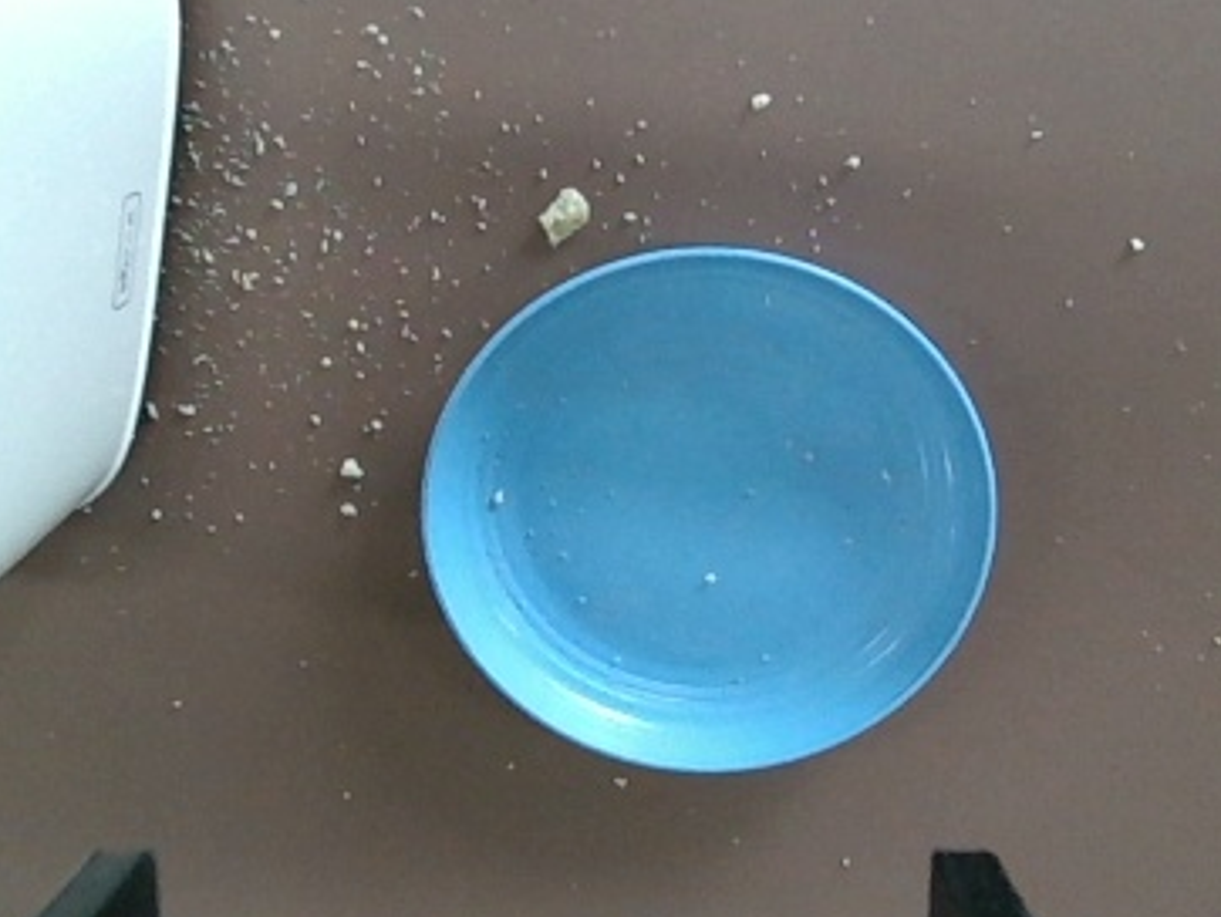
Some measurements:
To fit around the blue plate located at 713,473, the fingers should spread 19.5 cm.
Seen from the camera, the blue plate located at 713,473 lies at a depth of 46.2 cm.
